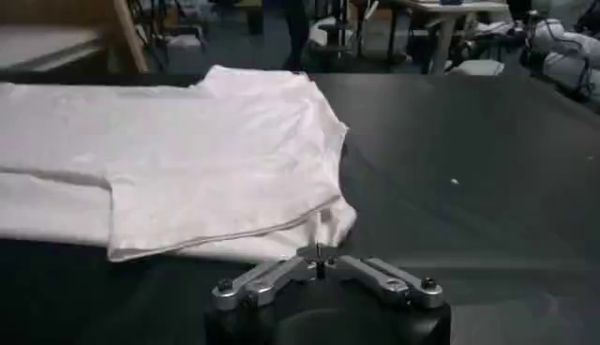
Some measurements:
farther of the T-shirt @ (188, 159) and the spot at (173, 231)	the T-shirt @ (188, 159)
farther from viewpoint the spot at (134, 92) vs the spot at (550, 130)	the spot at (134, 92)
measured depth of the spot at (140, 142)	37 centimeters
